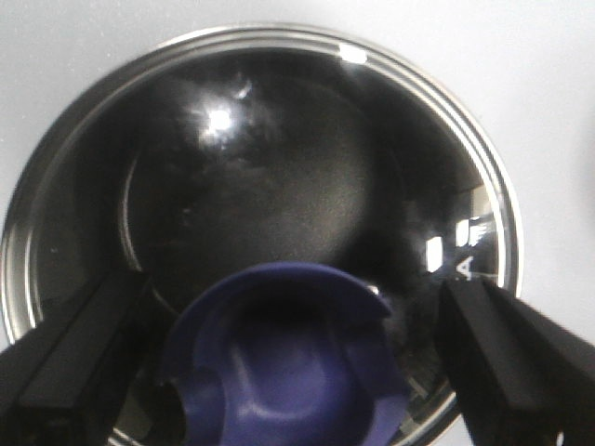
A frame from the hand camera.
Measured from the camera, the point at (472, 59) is 0.232 metres away.
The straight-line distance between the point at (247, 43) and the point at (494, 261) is 0.129 metres.
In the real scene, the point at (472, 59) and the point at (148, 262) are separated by 0.190 metres, point to point.
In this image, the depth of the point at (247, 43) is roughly 0.177 metres.
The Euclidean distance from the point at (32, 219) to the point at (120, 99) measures 0.053 metres.
